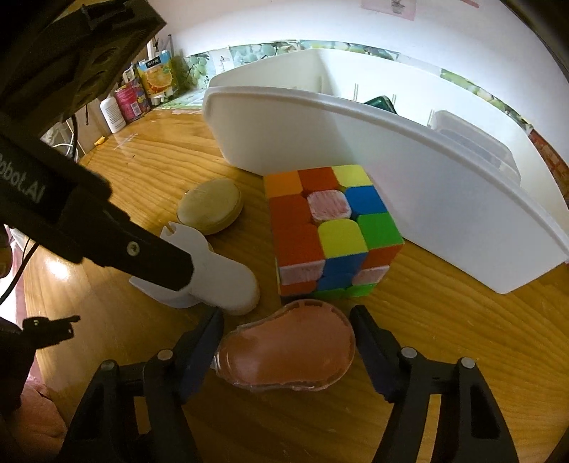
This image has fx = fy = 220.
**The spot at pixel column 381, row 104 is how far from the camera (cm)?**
13.4cm or so.

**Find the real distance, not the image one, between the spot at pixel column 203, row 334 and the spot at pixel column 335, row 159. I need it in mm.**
Roughly 118mm in a straight line.

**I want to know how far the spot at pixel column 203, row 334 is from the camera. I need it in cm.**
About 8.7cm.

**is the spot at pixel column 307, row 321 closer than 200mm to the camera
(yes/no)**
yes

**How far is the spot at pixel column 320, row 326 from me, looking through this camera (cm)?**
Depth: 10.3cm.

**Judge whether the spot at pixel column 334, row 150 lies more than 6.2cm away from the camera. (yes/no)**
yes

